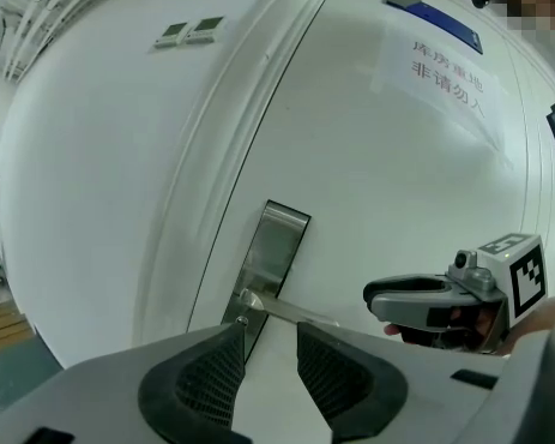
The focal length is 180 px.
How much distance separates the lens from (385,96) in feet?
0.827

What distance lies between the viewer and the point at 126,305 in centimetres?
29.7

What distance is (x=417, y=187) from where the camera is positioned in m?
0.244

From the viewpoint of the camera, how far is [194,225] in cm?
27.3

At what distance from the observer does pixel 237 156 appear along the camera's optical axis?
0.276 meters

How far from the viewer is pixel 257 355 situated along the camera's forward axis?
0.269 metres

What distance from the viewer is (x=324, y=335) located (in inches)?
2.89

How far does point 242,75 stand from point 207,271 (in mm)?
339

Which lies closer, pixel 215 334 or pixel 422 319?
pixel 215 334

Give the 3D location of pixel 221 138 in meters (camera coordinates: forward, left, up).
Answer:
(0.269, 0.088, 0.133)

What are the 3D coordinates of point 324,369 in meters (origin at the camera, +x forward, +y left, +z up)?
(0.062, -0.021, -0.062)

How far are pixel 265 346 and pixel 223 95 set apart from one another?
42.7 centimetres

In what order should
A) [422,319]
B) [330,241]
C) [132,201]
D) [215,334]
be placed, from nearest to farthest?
[215,334], [422,319], [330,241], [132,201]

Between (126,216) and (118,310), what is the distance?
223mm

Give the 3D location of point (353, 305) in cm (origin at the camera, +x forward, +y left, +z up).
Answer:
(25.4, -11.9, -12.8)

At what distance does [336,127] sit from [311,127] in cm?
3.9

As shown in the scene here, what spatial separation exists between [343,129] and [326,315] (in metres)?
0.291

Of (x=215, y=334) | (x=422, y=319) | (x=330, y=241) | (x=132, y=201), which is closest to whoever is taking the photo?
(x=215, y=334)

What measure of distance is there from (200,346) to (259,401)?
1.204 feet

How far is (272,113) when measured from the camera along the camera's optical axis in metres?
0.275

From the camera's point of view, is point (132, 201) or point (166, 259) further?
point (132, 201)

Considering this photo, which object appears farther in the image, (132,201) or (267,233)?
(132,201)

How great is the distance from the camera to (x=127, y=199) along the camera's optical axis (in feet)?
0.999
